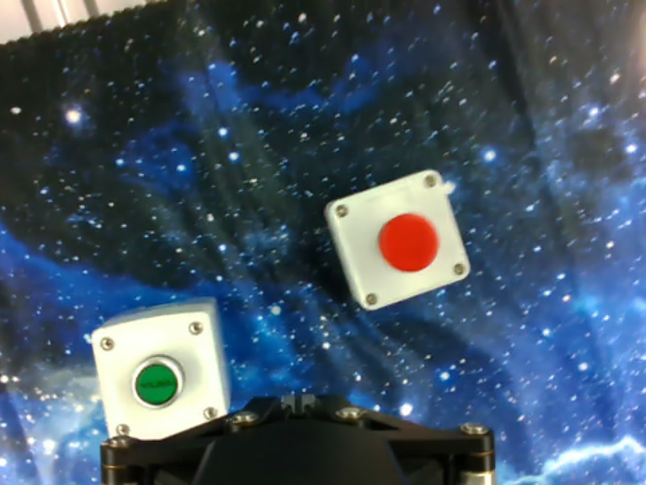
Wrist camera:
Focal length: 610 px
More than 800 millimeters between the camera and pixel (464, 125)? No.
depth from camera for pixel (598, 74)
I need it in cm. 45.1
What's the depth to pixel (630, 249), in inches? 18.1
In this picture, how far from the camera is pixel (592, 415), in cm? 46.0
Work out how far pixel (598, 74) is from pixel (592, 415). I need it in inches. 9.9
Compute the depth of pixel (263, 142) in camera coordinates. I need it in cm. 42.7
